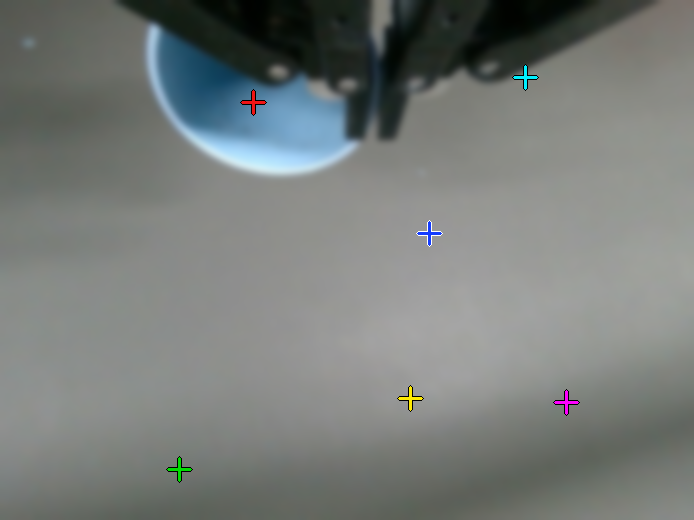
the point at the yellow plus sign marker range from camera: 44 centimeters
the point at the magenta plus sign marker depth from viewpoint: 49 centimeters
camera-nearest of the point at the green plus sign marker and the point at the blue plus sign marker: the point at the green plus sign marker
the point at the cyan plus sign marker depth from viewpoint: 54 centimeters
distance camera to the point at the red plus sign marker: 18 centimeters
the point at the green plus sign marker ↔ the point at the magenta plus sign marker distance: 42 centimeters
